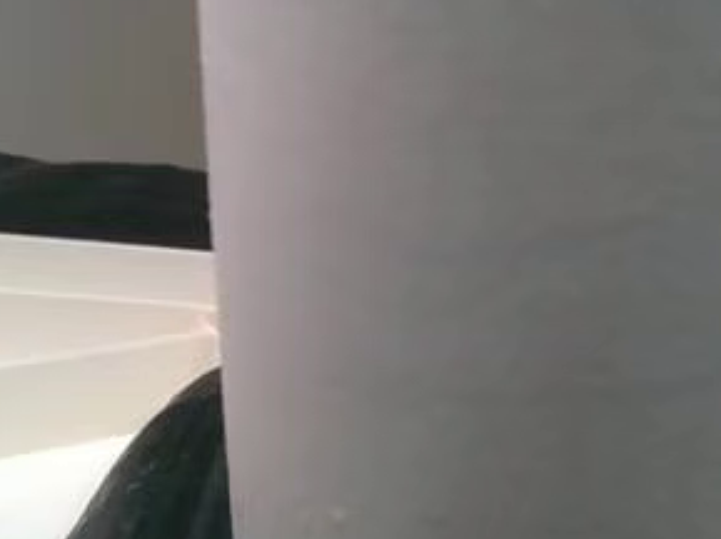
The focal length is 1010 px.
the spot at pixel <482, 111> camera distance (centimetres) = 4.9
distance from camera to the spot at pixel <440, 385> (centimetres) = 5.1
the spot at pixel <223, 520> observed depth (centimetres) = 6.5
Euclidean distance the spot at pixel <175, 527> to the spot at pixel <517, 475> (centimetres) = 2.4
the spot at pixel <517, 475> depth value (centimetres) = 5.1
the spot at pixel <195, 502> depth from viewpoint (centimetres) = 6.6
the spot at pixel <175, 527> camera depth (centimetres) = 6.4
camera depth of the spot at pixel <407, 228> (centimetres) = 5.1
